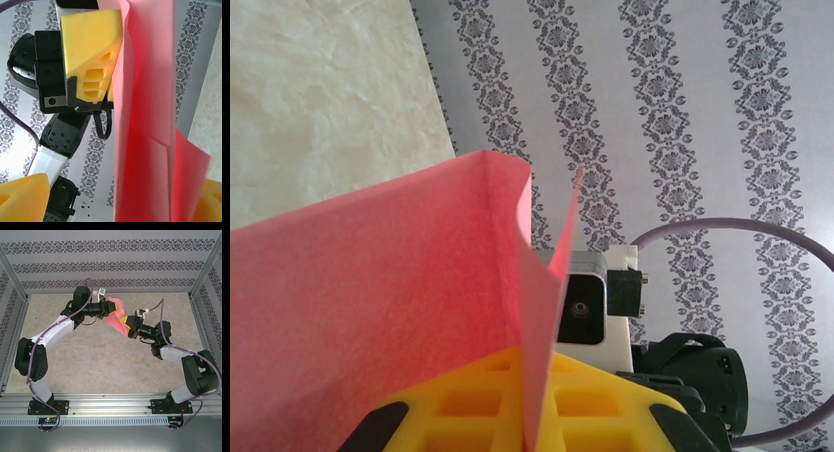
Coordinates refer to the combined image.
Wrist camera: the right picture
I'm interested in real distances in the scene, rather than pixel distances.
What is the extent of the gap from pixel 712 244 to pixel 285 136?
0.612 m

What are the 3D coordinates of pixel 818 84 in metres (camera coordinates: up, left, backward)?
(0.202, -0.406, -0.510)

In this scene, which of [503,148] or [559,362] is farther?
[503,148]

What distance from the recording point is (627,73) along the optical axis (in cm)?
58.1

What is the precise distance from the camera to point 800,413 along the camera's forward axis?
2.147ft

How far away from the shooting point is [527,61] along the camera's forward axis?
0.623 meters

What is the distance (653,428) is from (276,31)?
46.0 cm

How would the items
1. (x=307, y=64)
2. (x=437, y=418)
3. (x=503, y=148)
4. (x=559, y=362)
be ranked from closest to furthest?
(x=437, y=418) → (x=559, y=362) → (x=307, y=64) → (x=503, y=148)

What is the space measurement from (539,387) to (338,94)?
0.453 meters

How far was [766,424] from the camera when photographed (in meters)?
0.679

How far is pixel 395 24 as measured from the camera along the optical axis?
539mm

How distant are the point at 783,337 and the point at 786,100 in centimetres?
38.5

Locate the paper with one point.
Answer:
[372,310]

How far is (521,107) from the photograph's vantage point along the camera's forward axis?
649mm

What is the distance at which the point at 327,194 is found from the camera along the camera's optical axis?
380 millimetres

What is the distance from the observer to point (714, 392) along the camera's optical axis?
0.222 m

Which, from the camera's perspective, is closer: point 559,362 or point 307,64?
point 559,362

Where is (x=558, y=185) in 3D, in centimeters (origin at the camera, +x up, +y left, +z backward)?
(7.8, -5.9, -67.1)
